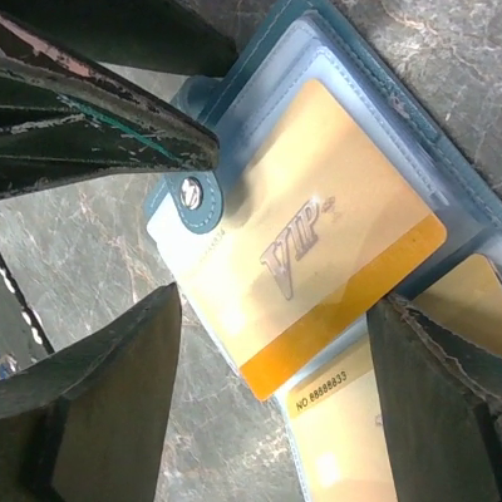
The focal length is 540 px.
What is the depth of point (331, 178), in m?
0.140
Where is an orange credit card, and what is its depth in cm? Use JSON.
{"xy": [328, 230], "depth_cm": 14.2}
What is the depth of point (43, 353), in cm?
29.3
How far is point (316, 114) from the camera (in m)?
0.141
